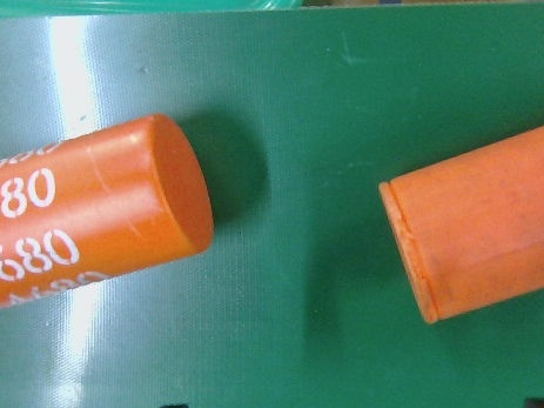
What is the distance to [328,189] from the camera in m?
0.187

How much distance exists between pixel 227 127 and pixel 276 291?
5.9 centimetres

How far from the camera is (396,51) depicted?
0.591ft

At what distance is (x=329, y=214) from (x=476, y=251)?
0.180 feet

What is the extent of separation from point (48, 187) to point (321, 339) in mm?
101

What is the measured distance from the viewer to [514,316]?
0.598 feet

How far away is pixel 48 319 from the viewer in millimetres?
204

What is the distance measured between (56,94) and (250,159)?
7.1 cm

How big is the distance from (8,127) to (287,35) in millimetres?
103

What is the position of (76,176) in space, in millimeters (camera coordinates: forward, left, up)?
(159, 55, 8)

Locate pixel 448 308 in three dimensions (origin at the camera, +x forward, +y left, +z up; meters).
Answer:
(0.155, -0.051, -0.030)

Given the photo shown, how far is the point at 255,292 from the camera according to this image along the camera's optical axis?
19.3 cm

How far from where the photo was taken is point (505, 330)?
18.3 cm

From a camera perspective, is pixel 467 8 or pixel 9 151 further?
pixel 9 151

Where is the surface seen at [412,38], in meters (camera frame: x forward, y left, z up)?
(0.179, -0.047, 0.055)

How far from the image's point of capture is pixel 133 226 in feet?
0.513

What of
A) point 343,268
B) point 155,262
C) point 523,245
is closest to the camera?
point 523,245

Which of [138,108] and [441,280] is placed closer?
[441,280]

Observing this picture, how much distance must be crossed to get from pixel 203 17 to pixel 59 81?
0.055 metres

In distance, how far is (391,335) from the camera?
0.616 feet

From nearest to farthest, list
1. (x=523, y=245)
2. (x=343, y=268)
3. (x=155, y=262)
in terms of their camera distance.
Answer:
(x=523, y=245) < (x=155, y=262) < (x=343, y=268)

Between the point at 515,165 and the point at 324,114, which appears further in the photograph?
the point at 324,114

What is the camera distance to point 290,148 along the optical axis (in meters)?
0.187
